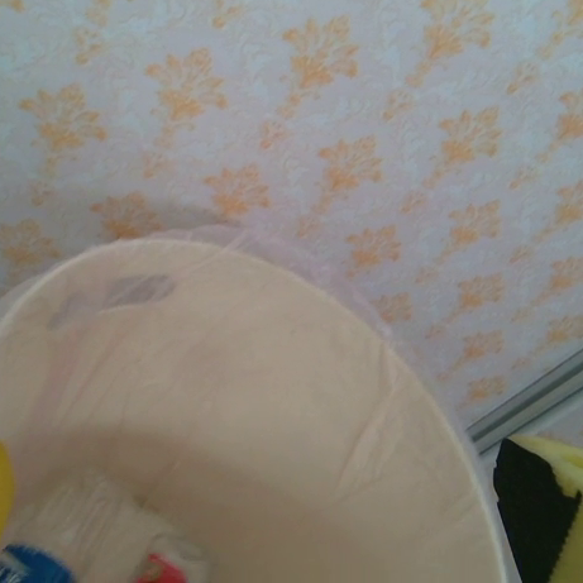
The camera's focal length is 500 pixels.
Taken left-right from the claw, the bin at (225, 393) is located 1.8 cm left.
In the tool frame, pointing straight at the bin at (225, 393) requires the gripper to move down.
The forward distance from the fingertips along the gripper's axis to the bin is 24.2 cm.
